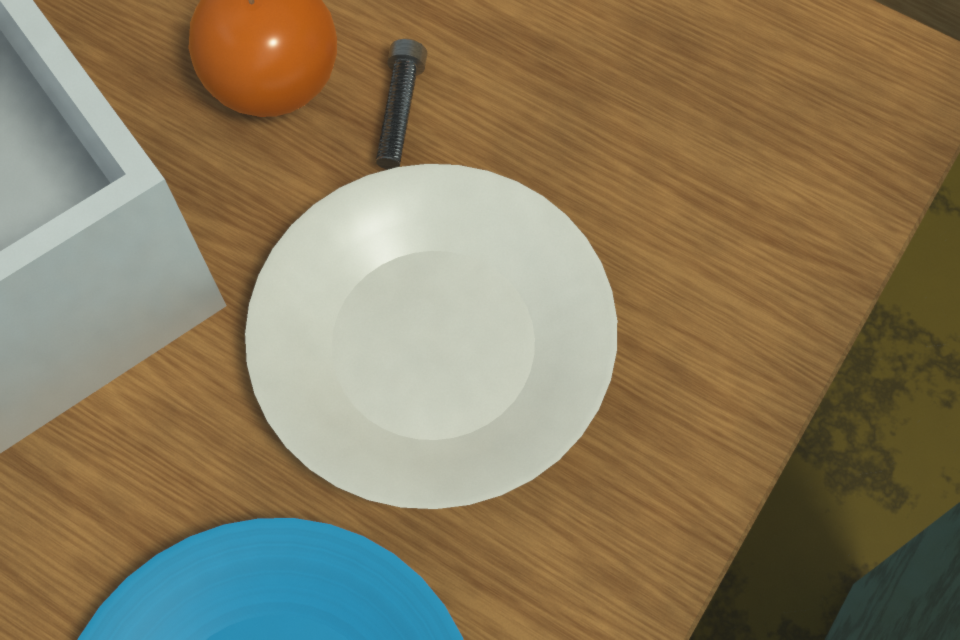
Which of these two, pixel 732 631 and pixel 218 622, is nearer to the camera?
pixel 218 622

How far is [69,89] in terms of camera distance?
1.639 ft

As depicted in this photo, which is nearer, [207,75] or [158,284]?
[158,284]

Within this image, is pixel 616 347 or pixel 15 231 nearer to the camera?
pixel 616 347

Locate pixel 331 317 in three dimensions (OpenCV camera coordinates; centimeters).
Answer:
(-6.7, -0.1, 58.6)

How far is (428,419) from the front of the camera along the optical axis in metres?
0.568

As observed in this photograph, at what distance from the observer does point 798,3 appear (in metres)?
0.655

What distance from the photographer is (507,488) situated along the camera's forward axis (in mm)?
537

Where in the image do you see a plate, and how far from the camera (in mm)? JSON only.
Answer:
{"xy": [431, 336], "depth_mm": 583}

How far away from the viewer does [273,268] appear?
22.74 inches

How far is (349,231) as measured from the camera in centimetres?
59.3

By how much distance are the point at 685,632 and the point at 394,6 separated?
338 millimetres

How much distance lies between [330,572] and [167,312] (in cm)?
13.4

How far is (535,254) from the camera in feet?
1.934

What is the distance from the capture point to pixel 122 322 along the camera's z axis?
0.547 metres

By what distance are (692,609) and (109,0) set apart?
41.5cm

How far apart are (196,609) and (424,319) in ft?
0.524

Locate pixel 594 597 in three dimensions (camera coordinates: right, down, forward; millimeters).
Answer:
(48, 116, 542)
